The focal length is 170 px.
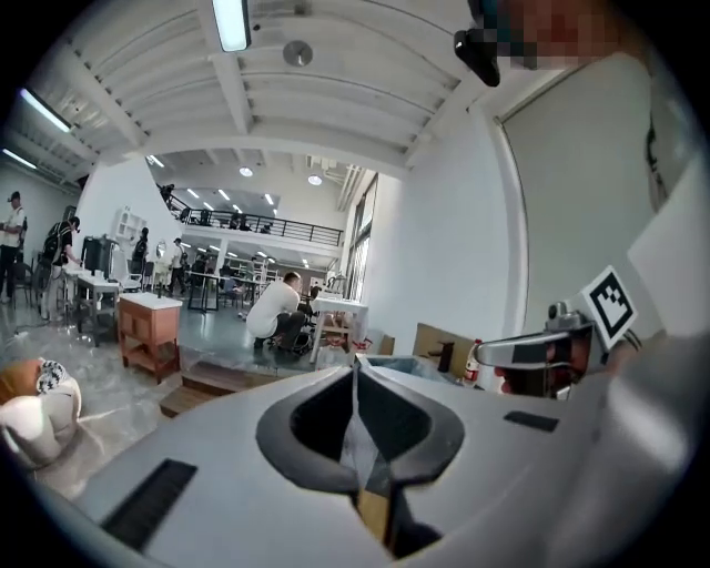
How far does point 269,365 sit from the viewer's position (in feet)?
5.117

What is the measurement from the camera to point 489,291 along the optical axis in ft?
2.440

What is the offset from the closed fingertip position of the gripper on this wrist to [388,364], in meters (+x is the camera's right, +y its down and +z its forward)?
(0.204, 0.443, 0.857)

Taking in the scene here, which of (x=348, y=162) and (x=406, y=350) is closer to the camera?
(x=406, y=350)

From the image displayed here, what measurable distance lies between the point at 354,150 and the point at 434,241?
138.2 cm

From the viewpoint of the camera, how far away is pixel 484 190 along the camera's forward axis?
0.795 metres

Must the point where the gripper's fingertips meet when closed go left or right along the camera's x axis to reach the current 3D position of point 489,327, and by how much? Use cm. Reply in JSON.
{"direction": "right", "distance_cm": 68.6}

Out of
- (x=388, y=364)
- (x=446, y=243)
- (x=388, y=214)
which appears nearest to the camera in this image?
(x=388, y=364)

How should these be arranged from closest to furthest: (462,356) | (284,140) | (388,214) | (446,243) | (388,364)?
1. (462,356)
2. (388,364)
3. (446,243)
4. (284,140)
5. (388,214)

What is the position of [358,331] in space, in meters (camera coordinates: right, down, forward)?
(0.052, 0.546, 1.906)

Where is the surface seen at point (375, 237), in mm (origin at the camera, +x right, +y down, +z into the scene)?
(359, -792, 2785)

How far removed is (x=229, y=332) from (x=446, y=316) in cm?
280.2

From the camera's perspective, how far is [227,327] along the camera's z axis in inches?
90.47

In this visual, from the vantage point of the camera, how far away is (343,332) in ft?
6.507

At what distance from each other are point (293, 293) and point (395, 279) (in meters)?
1.210

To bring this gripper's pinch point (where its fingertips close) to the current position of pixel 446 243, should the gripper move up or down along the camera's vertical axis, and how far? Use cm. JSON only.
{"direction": "up", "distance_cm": 35.5}

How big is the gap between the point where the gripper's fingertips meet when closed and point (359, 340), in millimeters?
1850

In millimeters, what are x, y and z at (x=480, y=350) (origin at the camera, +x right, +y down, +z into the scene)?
(139, 72, 152)

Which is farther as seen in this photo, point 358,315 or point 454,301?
point 358,315

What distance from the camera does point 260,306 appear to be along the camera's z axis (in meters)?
1.758

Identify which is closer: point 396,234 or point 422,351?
point 422,351

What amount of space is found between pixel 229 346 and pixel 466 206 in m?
2.739

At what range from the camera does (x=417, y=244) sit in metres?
1.510

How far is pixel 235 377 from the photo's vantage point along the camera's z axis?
4.263ft

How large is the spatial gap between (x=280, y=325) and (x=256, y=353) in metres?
0.478

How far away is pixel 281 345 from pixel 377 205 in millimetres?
2760

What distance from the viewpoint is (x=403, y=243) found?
1.811m
